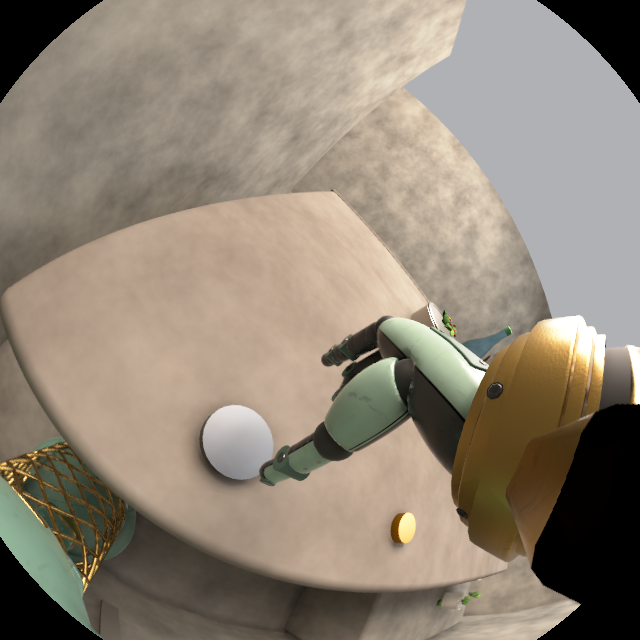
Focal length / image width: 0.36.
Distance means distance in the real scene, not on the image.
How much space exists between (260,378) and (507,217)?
123.88 inches

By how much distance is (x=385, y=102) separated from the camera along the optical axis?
1.759 meters

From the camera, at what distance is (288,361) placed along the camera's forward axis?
0.278m

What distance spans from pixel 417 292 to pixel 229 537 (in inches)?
40.60

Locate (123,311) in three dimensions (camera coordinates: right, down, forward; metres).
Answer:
(-0.181, -0.008, 0.161)

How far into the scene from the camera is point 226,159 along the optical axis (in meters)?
0.885

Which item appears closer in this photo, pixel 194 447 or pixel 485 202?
pixel 194 447

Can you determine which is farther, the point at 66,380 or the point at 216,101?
the point at 216,101

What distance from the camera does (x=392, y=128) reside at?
6.315ft

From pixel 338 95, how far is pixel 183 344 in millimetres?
1553

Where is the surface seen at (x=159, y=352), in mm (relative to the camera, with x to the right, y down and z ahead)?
(-144, 29, 173)

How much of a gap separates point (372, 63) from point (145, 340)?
1637 mm

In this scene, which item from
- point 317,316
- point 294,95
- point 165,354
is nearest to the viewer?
point 165,354

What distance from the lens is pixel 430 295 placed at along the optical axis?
283.4 centimetres

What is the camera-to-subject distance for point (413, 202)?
2326 mm

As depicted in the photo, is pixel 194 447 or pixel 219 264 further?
pixel 219 264

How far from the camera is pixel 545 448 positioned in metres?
0.013

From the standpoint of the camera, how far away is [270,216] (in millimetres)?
425

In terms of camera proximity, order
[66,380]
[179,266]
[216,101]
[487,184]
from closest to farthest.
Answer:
[66,380]
[179,266]
[216,101]
[487,184]

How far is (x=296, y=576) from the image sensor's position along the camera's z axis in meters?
0.127

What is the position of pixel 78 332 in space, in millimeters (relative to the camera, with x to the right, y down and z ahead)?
(-204, 11, 120)

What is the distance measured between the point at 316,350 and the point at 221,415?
0.171 meters

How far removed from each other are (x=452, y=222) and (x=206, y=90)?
270.3 centimetres
